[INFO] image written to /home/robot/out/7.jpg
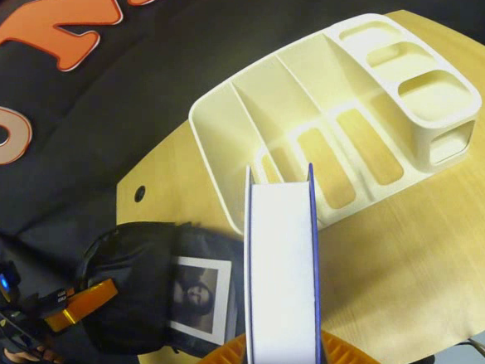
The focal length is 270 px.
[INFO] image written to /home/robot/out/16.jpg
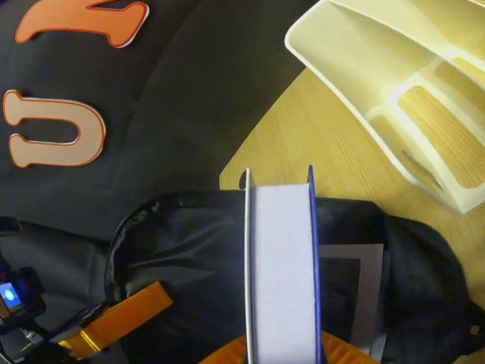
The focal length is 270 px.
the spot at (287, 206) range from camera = 13 cm
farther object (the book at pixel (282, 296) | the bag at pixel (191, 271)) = The bag
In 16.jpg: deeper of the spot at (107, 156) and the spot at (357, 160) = The spot at (107, 156)
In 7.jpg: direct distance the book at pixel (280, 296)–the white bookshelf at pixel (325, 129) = 38 cm
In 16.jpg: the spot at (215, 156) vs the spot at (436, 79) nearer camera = The spot at (436, 79)
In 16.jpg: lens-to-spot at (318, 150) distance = 42 cm
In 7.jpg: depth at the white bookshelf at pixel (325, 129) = 43 cm
